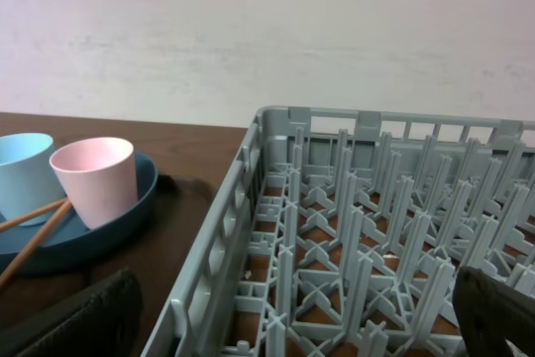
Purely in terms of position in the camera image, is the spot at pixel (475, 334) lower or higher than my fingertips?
lower
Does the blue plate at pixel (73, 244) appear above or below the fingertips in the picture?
above
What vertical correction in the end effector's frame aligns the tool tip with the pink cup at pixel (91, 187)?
down: 62 millimeters
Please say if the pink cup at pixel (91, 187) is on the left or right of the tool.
left
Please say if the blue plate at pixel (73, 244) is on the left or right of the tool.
left
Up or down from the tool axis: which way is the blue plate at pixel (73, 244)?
down
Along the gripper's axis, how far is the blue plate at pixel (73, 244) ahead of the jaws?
156 millimeters
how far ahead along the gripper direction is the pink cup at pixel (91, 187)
195 millimeters
